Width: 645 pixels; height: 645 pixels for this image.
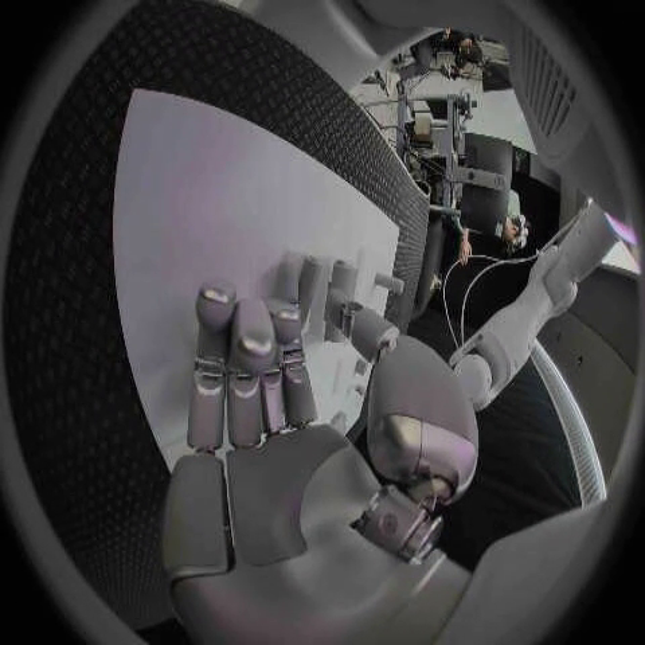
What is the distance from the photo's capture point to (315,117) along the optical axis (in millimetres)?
120

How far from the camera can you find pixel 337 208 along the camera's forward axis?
0.17 metres

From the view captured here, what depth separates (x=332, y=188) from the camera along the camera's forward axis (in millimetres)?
160

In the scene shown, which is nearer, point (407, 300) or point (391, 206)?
point (391, 206)

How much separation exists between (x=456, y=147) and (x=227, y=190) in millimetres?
1436

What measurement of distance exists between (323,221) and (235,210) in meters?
0.09

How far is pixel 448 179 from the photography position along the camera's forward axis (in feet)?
2.57

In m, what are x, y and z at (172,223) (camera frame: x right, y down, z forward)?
(-0.080, -0.042, 0.073)

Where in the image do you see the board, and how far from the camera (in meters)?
(229, 202), 0.095 meters

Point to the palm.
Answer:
(269, 445)

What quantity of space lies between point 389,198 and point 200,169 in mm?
277

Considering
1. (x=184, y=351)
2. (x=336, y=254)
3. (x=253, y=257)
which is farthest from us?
(x=336, y=254)

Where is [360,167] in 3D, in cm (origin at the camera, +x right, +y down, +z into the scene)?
(4.9, -14.8, 18.6)

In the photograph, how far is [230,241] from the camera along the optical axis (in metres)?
0.10

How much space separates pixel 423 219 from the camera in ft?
1.64

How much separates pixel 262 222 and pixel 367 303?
0.20 metres

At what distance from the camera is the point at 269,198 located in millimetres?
115

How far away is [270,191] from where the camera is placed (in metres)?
0.11

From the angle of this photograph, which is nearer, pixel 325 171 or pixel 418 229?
pixel 325 171
